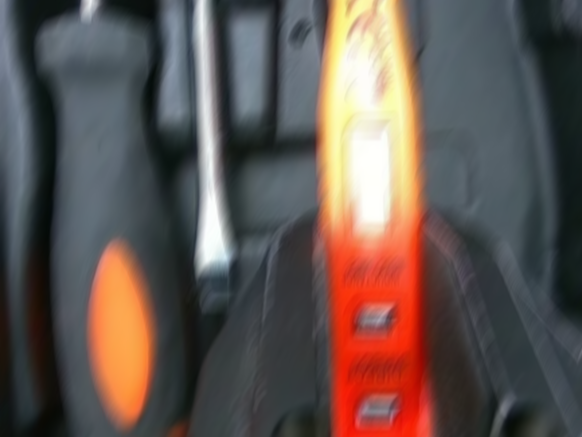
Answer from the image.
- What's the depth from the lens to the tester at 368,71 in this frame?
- 9.3 cm
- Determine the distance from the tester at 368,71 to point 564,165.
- 6.4 cm
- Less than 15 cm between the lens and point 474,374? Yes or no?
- Yes
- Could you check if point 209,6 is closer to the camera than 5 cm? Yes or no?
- No
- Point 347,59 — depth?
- 9.4 cm
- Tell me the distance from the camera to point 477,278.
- 6.9 cm
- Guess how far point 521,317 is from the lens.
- 6.3 cm
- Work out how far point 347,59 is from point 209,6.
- 3.7 cm
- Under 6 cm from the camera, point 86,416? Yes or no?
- No
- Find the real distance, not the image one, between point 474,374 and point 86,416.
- 8.2 cm
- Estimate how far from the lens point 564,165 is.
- 12.5 cm
